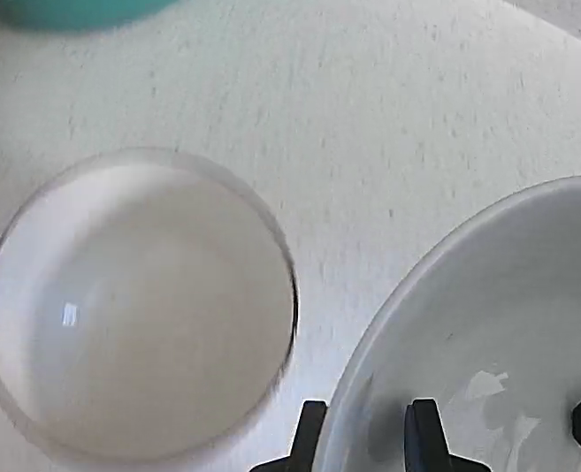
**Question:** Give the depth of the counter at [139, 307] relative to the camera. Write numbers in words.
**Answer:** twenty centimetres

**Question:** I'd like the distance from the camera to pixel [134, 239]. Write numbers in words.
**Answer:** twenty-one centimetres

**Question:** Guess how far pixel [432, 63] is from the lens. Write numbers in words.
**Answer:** twenty-six centimetres

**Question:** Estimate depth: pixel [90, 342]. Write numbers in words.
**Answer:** nineteen centimetres

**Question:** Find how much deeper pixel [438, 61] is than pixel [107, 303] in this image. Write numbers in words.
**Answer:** six centimetres

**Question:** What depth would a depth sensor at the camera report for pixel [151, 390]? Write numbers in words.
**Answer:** nineteen centimetres

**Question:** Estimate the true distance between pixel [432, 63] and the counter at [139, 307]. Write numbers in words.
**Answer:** eighteen centimetres

